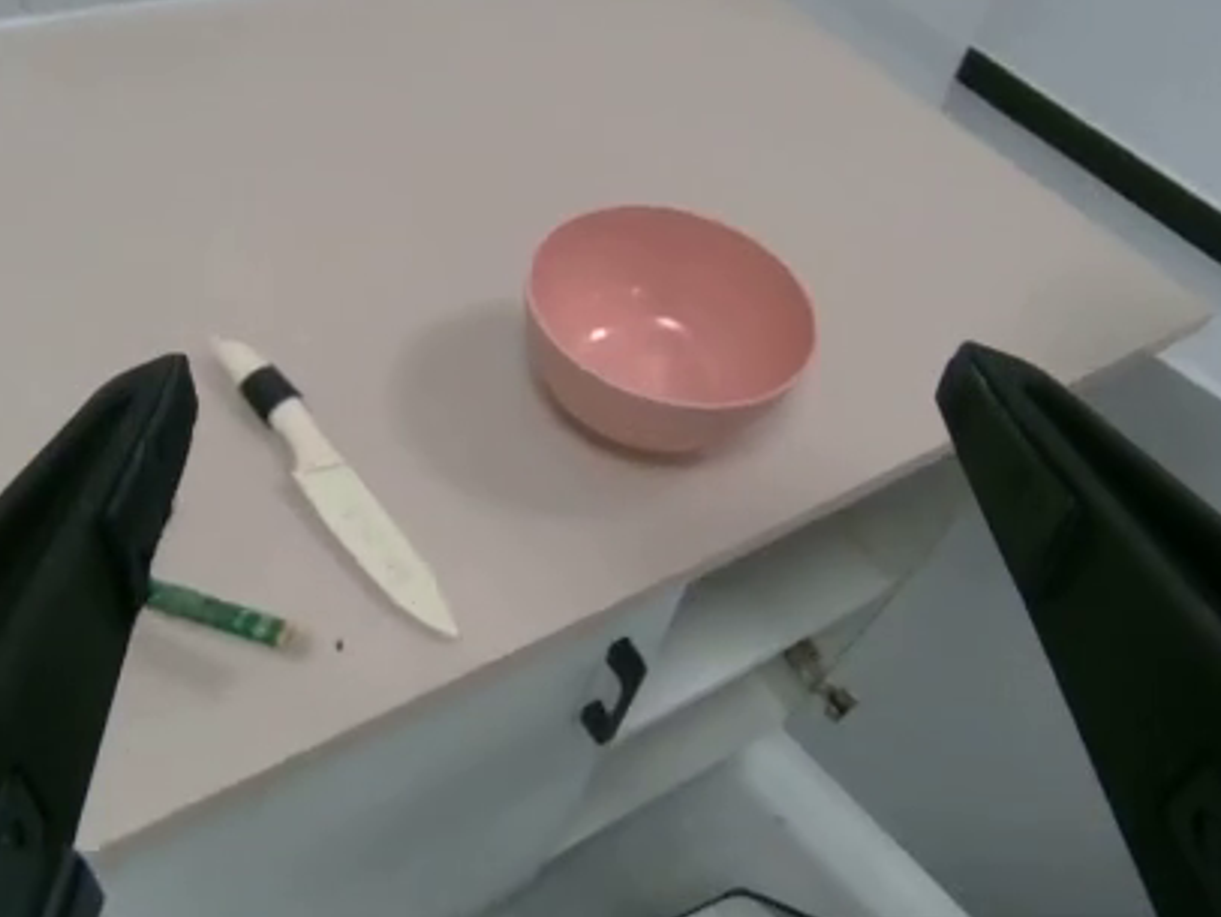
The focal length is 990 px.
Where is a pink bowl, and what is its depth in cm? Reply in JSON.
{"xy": [672, 320], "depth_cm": 56.7}
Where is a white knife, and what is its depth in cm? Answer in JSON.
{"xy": [332, 485], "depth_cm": 47.5}
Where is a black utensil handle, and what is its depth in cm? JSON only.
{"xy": [624, 659], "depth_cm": 56.0}
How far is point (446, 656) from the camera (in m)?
0.433
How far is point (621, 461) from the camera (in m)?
0.519
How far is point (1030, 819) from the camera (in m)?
0.936
